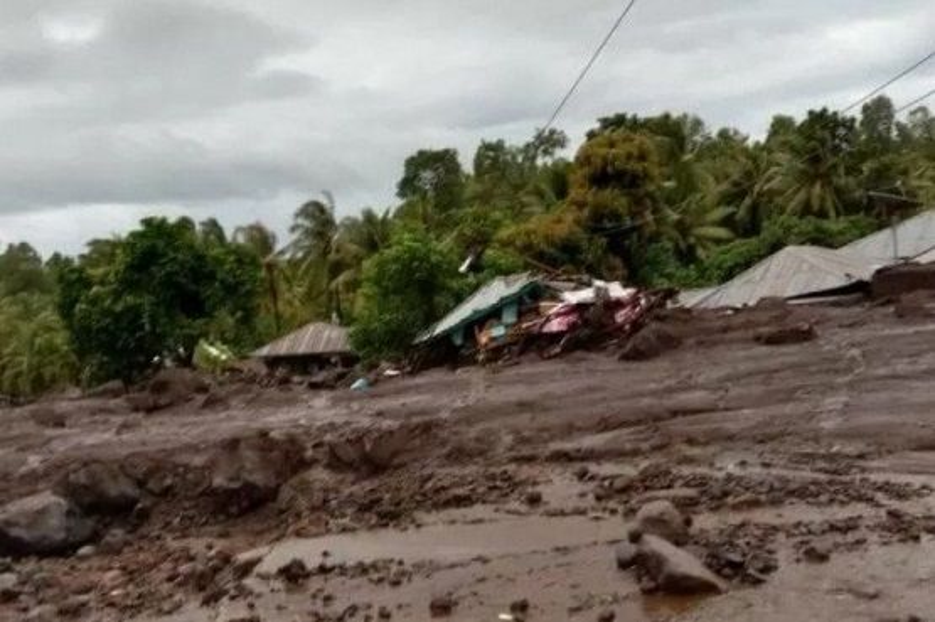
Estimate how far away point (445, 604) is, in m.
8.547
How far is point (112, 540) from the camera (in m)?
13.570
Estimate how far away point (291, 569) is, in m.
9.883
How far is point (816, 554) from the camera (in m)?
8.492
